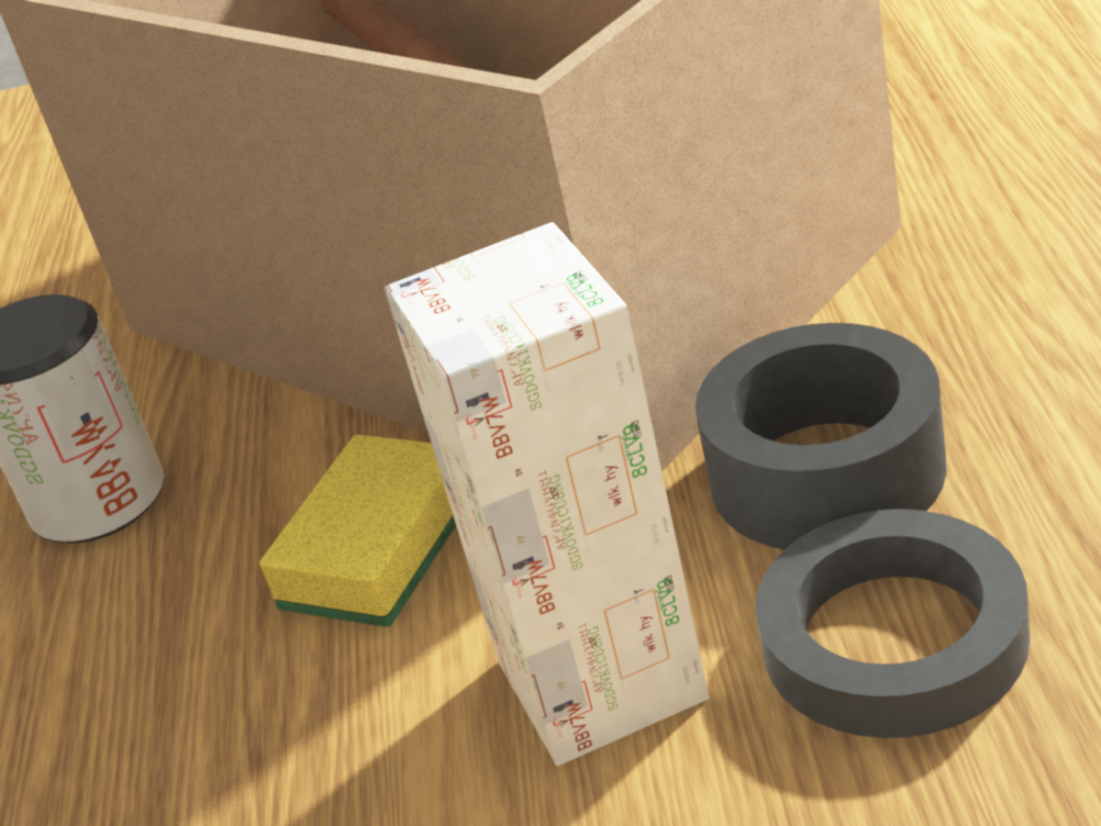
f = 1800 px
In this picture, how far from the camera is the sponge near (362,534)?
It's 83.4 centimeters away.

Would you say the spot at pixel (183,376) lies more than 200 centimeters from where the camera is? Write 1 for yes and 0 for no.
0

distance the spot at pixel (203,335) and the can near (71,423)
About 16.4 centimeters, straight-line.

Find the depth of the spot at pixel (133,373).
104.7 centimeters, roughly.

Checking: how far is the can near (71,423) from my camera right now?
Approximately 88.1 centimeters.

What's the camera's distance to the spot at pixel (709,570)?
Maybe 81.4 centimeters.

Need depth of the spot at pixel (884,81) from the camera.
It's 95.3 centimeters away.

